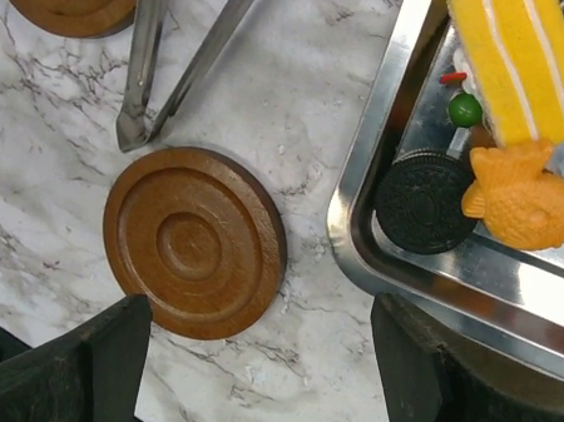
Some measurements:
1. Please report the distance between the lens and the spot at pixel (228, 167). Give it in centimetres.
24.9 centimetres
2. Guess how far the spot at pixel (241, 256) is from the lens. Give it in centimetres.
26.0 centimetres
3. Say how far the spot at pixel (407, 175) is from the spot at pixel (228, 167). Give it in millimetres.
88 millimetres
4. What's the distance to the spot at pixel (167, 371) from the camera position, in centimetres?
31.4 centimetres
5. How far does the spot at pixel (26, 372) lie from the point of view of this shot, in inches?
3.3 inches
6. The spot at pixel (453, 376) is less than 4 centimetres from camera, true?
no
